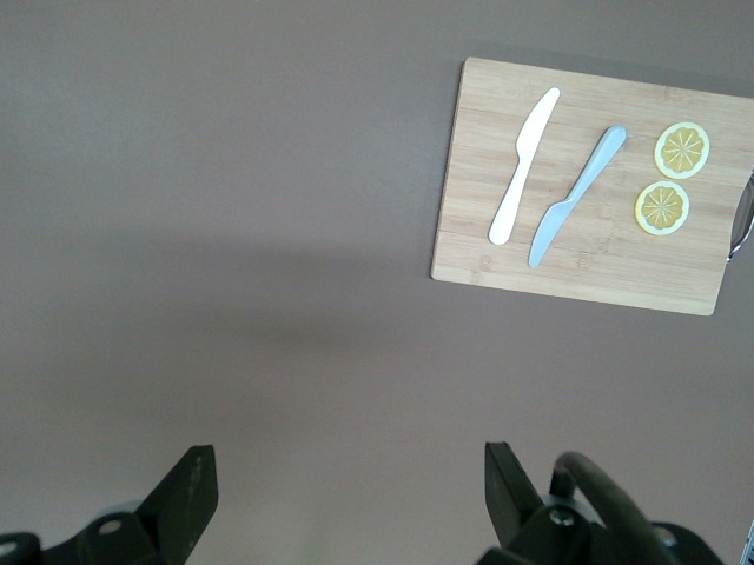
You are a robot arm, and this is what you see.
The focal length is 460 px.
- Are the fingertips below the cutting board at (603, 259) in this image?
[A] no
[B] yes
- [B]
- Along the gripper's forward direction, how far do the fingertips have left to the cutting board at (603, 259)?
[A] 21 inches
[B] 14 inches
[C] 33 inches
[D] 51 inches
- [B]
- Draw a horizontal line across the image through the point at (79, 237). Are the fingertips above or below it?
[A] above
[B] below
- [B]
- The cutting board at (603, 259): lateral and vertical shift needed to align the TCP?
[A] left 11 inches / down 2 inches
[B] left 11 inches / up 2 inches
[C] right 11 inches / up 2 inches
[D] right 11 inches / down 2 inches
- [C]
